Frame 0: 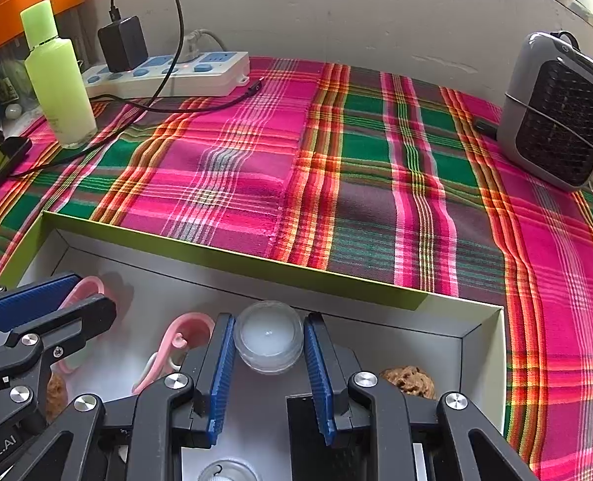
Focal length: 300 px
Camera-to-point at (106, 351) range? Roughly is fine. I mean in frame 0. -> around 12 cm
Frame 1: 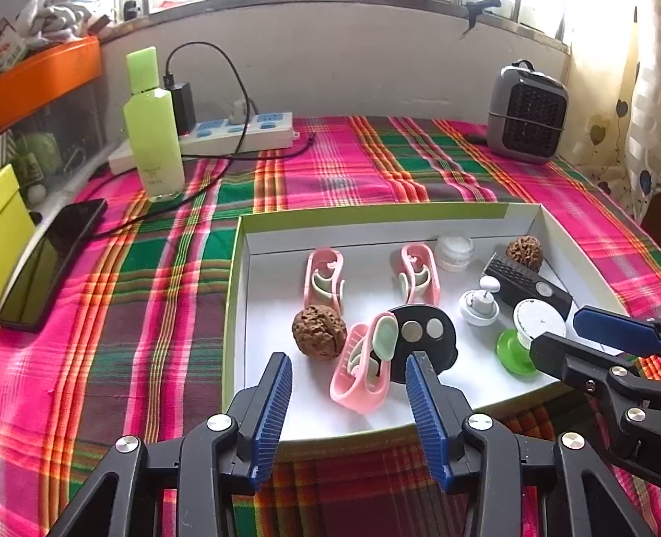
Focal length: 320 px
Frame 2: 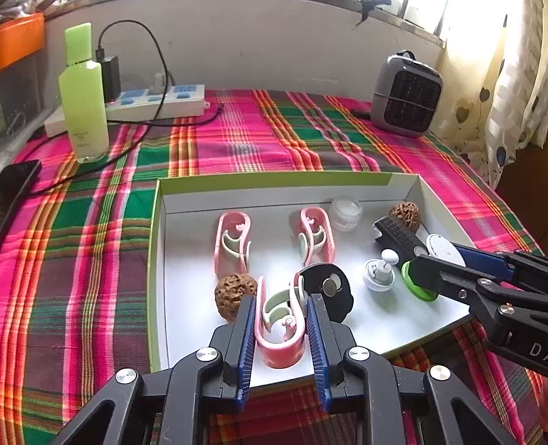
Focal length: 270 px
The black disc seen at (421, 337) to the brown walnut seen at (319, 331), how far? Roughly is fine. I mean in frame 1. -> around 5 cm
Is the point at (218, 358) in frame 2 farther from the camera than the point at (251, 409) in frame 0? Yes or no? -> no
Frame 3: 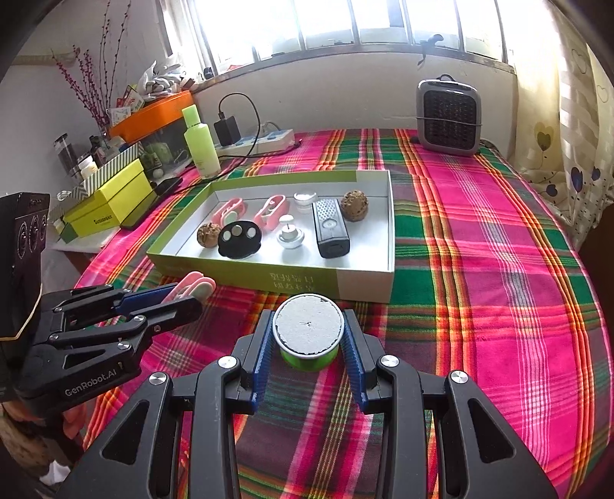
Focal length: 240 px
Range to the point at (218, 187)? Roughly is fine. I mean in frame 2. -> around 20 cm
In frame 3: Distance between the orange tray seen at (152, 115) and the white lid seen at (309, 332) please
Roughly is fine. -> around 66 cm
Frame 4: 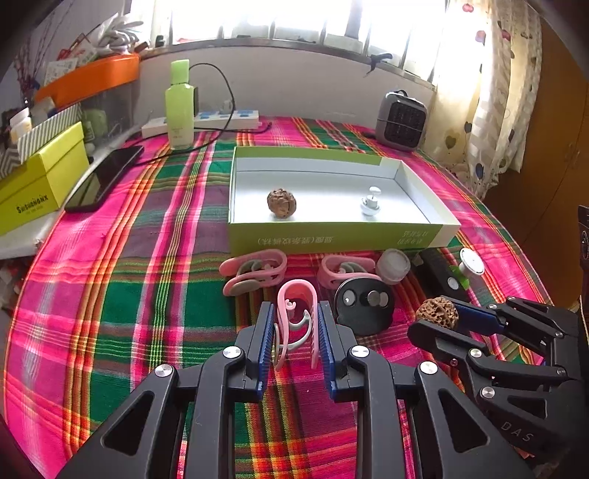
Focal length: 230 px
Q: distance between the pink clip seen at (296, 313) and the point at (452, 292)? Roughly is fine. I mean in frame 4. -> around 14 cm
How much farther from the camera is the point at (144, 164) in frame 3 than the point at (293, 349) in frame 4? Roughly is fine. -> 45 cm
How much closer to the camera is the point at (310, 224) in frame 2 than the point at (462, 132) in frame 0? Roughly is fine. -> 6 cm
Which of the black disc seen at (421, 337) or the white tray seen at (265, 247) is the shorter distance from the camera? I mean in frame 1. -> the black disc
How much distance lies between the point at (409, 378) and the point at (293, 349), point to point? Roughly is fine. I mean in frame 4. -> around 6 cm
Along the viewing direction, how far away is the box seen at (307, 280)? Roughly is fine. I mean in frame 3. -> around 17 cm
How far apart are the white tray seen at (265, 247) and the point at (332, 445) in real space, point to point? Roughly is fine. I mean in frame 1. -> around 15 cm
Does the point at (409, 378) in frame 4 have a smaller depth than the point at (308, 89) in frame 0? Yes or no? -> yes
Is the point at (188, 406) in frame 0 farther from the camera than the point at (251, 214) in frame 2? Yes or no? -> no
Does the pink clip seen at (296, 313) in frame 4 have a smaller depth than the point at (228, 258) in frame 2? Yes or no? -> yes
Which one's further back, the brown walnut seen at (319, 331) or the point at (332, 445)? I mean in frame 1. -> the brown walnut seen at (319, 331)
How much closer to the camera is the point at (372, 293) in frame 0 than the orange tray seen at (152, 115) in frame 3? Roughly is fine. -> 32 cm
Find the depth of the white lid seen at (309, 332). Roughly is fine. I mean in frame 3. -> around 10 cm
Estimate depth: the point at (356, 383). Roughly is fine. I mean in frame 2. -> around 7 cm
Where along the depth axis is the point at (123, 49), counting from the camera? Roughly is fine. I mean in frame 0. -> around 26 cm
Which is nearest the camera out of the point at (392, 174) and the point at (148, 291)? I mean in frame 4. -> the point at (148, 291)
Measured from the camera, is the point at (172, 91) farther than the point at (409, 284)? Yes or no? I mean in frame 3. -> yes
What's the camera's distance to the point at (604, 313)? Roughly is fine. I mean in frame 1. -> around 13 cm
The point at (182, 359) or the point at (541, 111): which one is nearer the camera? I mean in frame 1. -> the point at (182, 359)
